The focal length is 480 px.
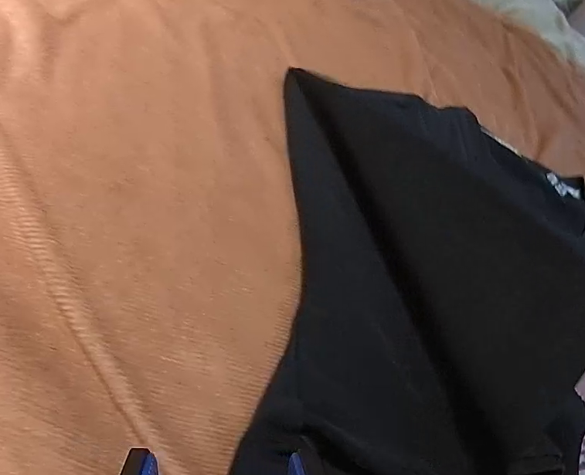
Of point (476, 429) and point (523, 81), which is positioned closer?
point (476, 429)

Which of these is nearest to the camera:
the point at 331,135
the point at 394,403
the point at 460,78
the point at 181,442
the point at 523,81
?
the point at 181,442

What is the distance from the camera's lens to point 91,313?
0.15 metres

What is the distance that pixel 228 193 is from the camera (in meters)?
0.21

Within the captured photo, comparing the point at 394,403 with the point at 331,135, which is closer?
the point at 394,403

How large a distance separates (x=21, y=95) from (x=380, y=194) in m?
0.18

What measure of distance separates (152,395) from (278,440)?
0.144 feet

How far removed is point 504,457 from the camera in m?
0.18

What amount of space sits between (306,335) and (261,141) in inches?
4.23

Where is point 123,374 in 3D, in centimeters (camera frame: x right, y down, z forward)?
(-5.3, 4.2, 13.9)

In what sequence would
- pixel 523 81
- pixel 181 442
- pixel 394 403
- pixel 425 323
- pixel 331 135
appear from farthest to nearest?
pixel 523 81
pixel 331 135
pixel 425 323
pixel 394 403
pixel 181 442

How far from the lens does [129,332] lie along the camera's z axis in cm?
14.9

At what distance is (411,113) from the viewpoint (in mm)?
331

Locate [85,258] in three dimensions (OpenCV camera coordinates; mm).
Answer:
(-72, 6, 157)

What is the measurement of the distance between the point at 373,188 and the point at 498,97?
0.31m

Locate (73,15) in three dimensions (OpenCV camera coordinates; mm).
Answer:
(-122, -141, 244)

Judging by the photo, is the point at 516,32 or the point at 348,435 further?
the point at 516,32

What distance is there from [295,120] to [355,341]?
5.18 inches

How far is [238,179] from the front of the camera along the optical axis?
0.708 ft

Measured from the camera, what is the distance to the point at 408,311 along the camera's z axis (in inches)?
8.21

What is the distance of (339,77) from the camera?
32.0 cm

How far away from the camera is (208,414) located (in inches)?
5.68

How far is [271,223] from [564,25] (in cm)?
87.6
